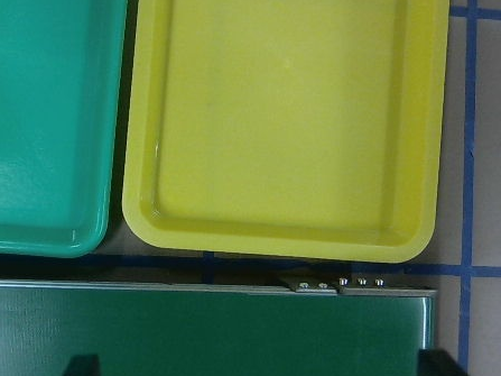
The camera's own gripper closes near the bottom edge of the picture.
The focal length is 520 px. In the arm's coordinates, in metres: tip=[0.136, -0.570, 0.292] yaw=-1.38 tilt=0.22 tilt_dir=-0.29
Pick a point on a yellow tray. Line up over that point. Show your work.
Yellow tray: pixel (287, 75)
Spot straight below the gripper: (202, 280)
Error right in the image ≈ 0.083 m
Error up in the image ≈ 0.170 m
Image right, in the arm's axes = (cos(yaw), sin(yaw)) = (cos(-1.38), sin(-1.38)) = (0.190, -0.982)
Image up, in the arm's axes = (-sin(yaw), cos(yaw)) = (0.982, 0.190)
Move = error right × image right + error up × image up = 0.083 × (0.190, -0.982) + 0.170 × (0.982, 0.190) = (0.183, -0.049) m
New position = tip + move = (0.136, -0.570) + (0.183, -0.049) = (0.319, -0.619) m
Distance to move = √(0.183² + (-0.049)²) = 0.189 m
Lined up to begin with (within 0.02 m)? 0.189 ≥ 0.02, so no
